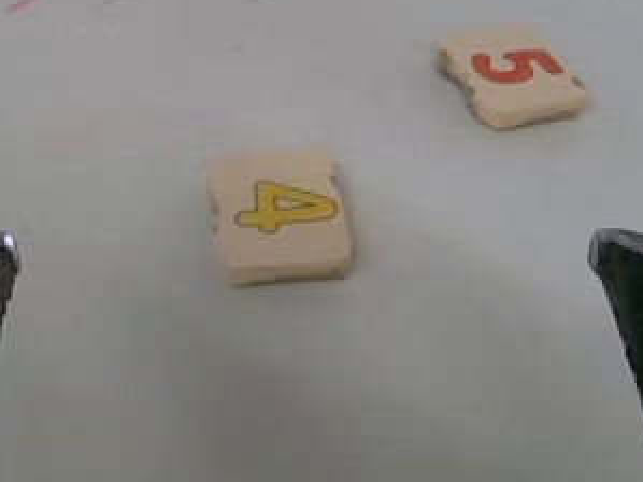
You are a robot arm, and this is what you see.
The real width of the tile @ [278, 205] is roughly 0.026 m.
